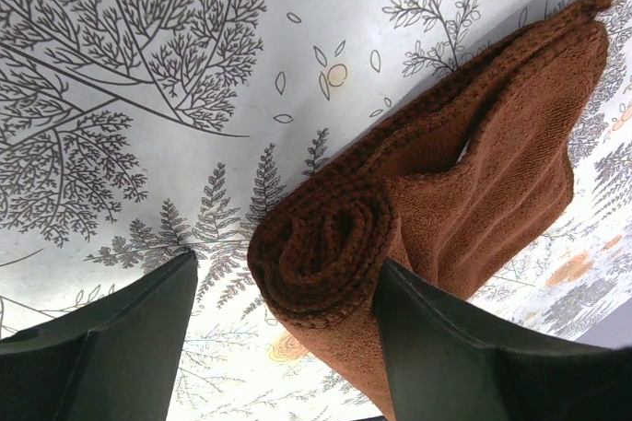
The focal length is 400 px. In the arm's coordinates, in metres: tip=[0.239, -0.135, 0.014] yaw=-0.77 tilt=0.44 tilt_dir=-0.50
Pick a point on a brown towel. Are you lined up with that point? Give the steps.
Brown towel: at (402, 204)
Going straight down, the gripper lands at: (281, 260)
Offset right in the picture: about 0.050 m
Offset up in the picture: about 0.012 m
Picture right, in the arm's axes = (cos(yaw), sin(yaw)) = (cos(-0.77), sin(-0.77)) = (0.718, -0.696)
Picture up, in the arm's axes = (-sin(yaw), cos(yaw)) = (0.696, 0.718)
Move = offset right * picture right + offset up * picture up = 0.050 * (0.718, -0.696) + 0.012 * (0.696, 0.718) = (0.044, -0.026) m
Target = tip + move = (0.239, -0.135) + (0.044, -0.026) = (0.283, -0.161) m
Length of the move = sqrt(0.044^2 + (-0.026)^2) = 0.051 m
Lined up (within 0.02 m)? 0.051 >= 0.02, so no
